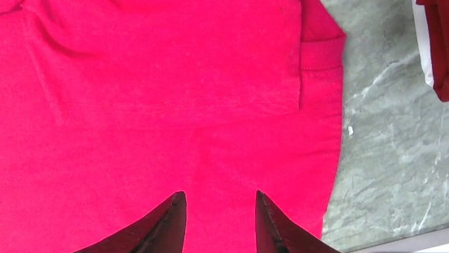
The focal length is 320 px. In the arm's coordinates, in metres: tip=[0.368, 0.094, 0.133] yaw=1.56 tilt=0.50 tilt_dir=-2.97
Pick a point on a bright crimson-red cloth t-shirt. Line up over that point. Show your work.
Bright crimson-red cloth t-shirt: pixel (123, 87)
Where the gripper would land: (239, 129)
Gap right in the picture ≈ -0.090 m
Gap up in the picture ≈ 0.032 m
Picture right, in the arm's axes = (cos(yaw), sin(yaw)) = (cos(1.56), sin(1.56)) = (0.011, 1.000)
Picture up, in the arm's axes = (-sin(yaw), cos(yaw)) = (-1.000, 0.011)
Move = gap right * picture right + gap up * picture up = -0.090 * (0.011, 1.000) + 0.032 * (-1.000, 0.011) = (-0.033, -0.090) m
Target = tip + move = (0.368, 0.094) + (-0.033, -0.090) = (0.335, 0.004) m
Length of the move = sqrt((-0.033)^2 + (-0.090)^2) = 0.096 m
Lined up before moving (within 0.02 m)? 0.096 >= 0.02, so no
